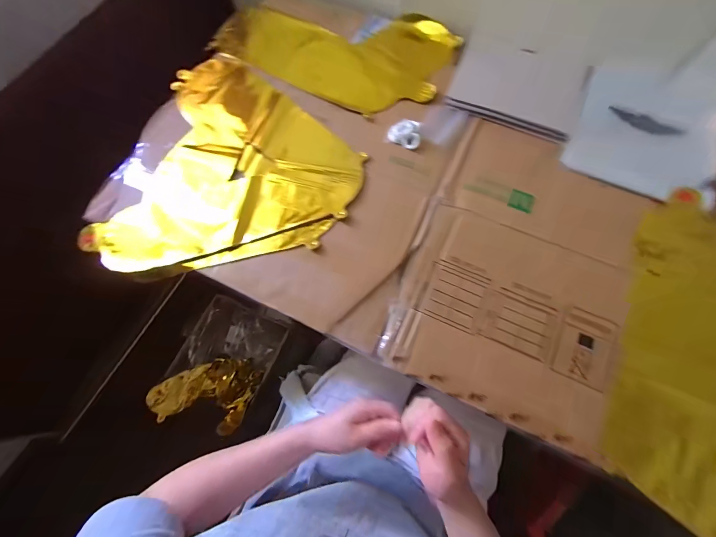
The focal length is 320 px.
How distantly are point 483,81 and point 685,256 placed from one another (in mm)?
432

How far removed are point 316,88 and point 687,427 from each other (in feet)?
2.435

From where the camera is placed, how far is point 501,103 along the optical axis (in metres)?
0.597

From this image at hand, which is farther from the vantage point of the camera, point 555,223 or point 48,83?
point 48,83

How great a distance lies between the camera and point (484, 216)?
45.9 cm

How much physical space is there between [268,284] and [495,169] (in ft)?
1.241

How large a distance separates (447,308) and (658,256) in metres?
0.334

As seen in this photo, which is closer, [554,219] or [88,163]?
[554,219]

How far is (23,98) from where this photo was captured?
65.3cm

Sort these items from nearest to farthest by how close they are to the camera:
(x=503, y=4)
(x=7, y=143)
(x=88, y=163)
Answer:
(x=503, y=4) < (x=7, y=143) < (x=88, y=163)

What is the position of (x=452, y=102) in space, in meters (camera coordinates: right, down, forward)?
(0.158, -0.277, 0.531)

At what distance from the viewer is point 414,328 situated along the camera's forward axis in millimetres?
419

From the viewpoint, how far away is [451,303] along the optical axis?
1.383ft

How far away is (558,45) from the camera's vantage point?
1.788 ft

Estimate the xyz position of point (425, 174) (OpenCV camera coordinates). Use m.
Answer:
(0.103, -0.143, 0.485)

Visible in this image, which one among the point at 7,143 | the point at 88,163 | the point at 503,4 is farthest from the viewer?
the point at 88,163

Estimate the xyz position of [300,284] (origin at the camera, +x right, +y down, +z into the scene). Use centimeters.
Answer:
(-7.8, 2.2, 43.4)

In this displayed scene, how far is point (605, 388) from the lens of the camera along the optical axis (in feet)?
1.306

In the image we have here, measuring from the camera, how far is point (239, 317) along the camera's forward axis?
2.937ft

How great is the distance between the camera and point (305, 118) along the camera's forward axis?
497 millimetres

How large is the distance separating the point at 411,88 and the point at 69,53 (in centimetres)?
75.4

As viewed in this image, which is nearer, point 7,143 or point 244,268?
point 244,268

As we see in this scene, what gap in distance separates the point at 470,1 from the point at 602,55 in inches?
9.46
